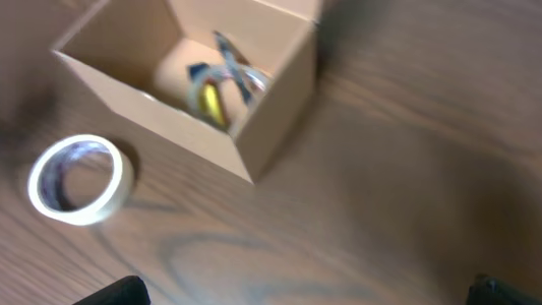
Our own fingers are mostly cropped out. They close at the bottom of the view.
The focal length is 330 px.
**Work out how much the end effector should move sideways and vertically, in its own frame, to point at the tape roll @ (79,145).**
left by 24.2 centimetres; down by 4.0 centimetres

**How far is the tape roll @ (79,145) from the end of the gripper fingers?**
35.9 centimetres

